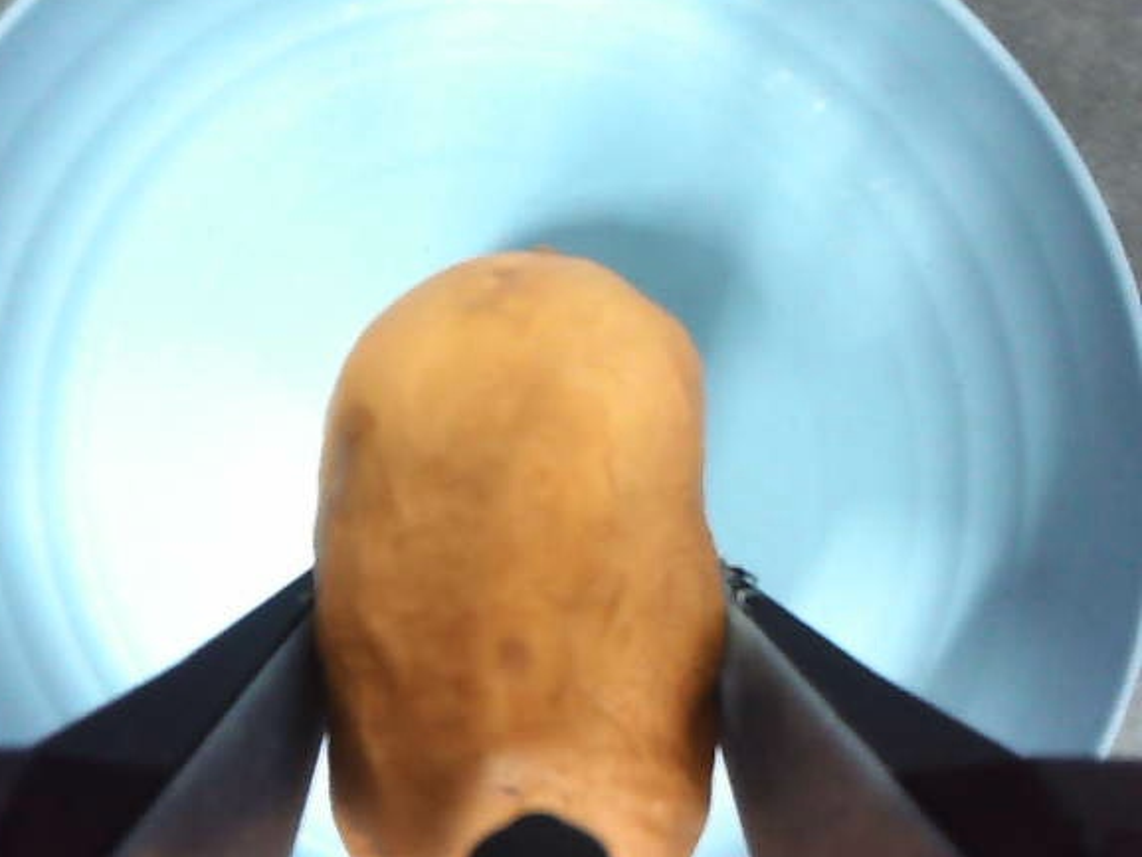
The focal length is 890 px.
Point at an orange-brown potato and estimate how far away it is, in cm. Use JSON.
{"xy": [519, 594], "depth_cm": 9.2}
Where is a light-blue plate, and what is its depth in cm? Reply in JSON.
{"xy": [202, 153], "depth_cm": 14.6}
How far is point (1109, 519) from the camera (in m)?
0.135
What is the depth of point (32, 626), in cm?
16.0
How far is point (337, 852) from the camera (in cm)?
16.9
